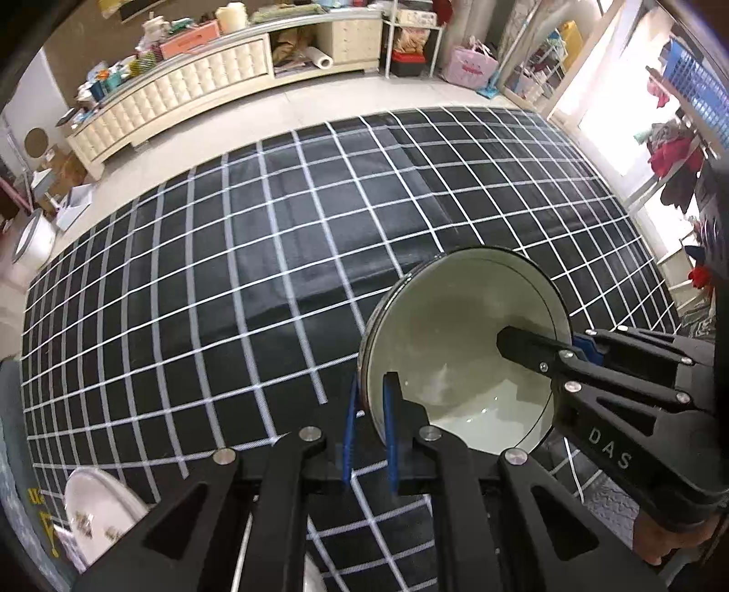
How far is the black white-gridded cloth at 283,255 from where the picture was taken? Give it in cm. That's 25.4 centimetres.
